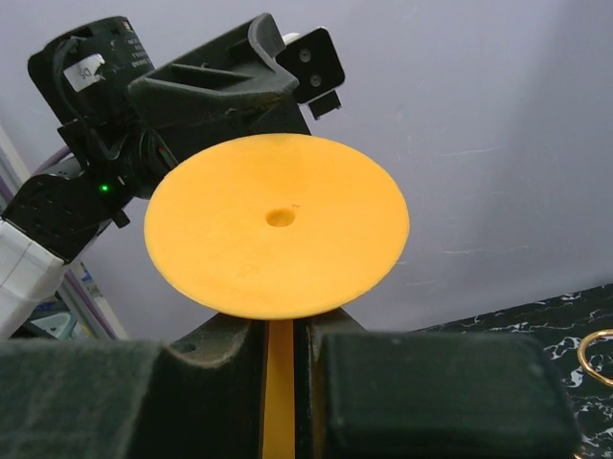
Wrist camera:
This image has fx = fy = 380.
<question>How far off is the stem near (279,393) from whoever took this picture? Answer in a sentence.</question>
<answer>Looking through the camera, the stem near (279,393) is about 3.9 inches away.</answer>
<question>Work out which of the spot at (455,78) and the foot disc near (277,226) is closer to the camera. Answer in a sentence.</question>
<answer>Between the foot disc near (277,226) and the spot at (455,78), the nearer to the camera turns out to be the foot disc near (277,226).</answer>
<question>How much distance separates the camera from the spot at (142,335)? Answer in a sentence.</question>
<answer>The distance between the lens and the spot at (142,335) is 29.7 inches.</answer>
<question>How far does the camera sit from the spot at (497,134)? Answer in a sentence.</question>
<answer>From the lens, the spot at (497,134) is about 24.0 inches away.</answer>
